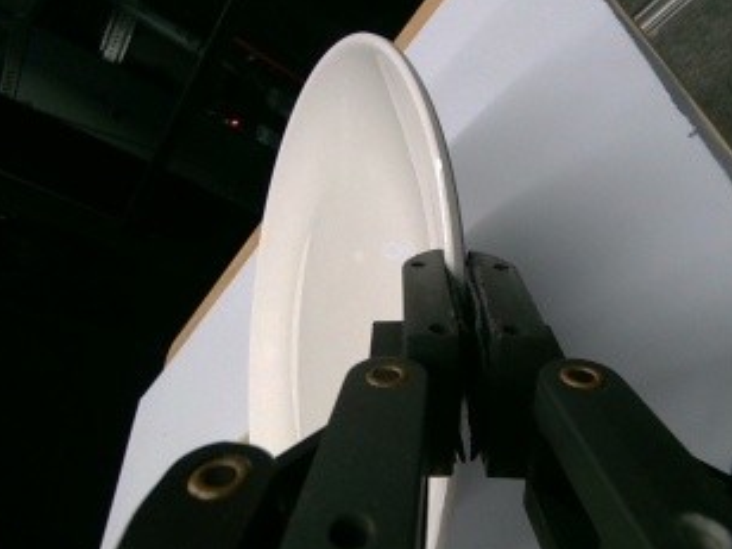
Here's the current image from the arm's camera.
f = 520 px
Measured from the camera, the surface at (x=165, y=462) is 55.7 cm away.
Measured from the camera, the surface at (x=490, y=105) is 26.4 cm away.
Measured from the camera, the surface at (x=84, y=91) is 164.5 cm away.
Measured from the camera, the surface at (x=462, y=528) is 18.0 cm away.
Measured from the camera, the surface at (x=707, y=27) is 98.8 cm away.
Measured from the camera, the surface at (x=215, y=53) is 128.0 cm away.
